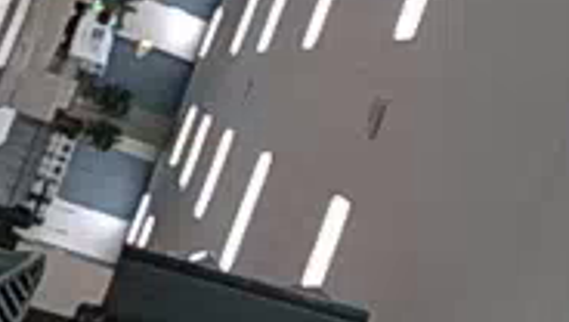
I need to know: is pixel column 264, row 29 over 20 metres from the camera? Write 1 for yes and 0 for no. 0
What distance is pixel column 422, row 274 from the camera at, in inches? I'd say 131.7 inches.
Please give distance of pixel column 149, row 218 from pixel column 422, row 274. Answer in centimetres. Just about 948.1 centimetres.
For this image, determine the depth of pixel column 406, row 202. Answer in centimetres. That's 372.8 centimetres.
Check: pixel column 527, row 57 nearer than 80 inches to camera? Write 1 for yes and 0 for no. 0
